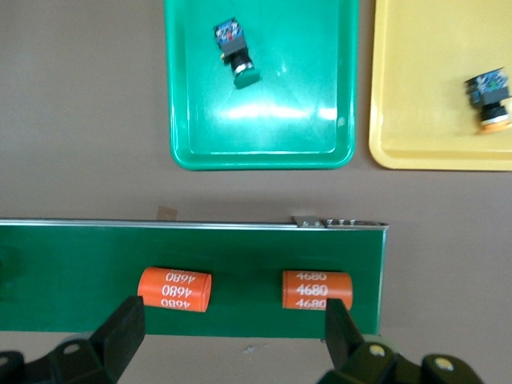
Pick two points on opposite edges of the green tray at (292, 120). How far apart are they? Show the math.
Real span: about 24.9 cm
Edges: (169, 84), (355, 84)
Apparent span = 355 - 169 = 186 px
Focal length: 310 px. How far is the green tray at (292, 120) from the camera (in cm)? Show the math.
Depth = focal length * real span / apparent span = 310 * 24.9 / 186 = 41.5 cm
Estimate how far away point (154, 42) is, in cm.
43.1
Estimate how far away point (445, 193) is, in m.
0.447
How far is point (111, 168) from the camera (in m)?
0.457
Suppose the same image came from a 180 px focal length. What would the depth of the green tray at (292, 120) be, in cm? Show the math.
Depth = focal length * real span / apparent span = 180 * 24.9 / 186 = 24.1 cm
